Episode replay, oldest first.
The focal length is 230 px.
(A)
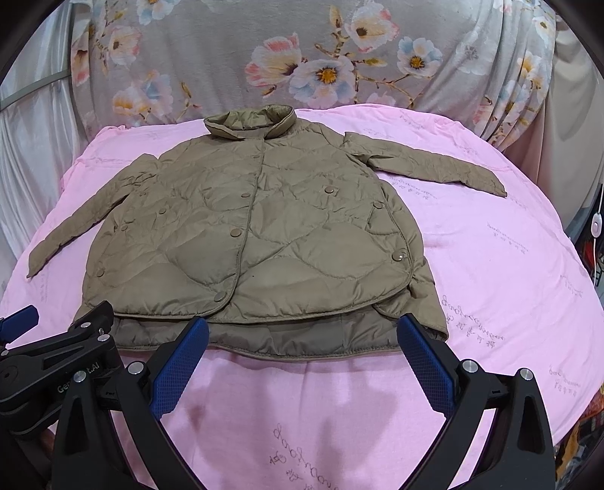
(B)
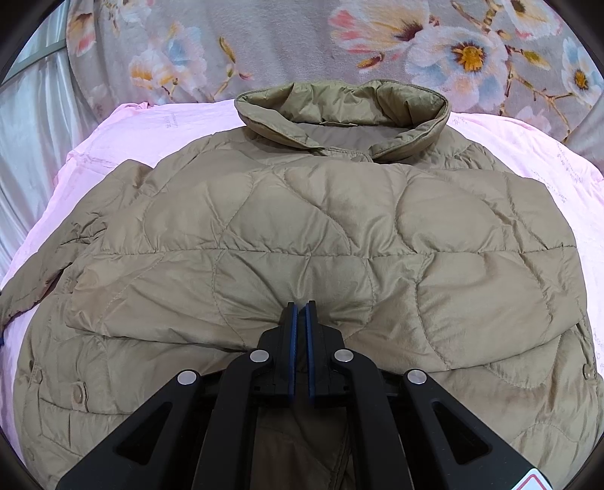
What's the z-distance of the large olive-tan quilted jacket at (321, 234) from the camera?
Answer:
It's 129 mm away.
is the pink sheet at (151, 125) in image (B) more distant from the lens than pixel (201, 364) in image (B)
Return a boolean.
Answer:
true
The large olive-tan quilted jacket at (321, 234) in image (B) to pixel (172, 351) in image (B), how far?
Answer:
I'd say 104 mm.
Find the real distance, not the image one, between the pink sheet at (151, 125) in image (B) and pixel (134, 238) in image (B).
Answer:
They're about 367 mm apart.
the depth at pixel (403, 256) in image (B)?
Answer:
Approximately 117 mm.
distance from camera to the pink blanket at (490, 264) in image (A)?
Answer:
About 243 mm from the camera.
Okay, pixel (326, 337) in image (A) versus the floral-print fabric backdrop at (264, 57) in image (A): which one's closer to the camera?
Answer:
That would be pixel (326, 337) in image (A).
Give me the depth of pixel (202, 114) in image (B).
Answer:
Approximately 368 mm.
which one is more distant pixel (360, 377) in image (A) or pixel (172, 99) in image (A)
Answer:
That's pixel (172, 99) in image (A).
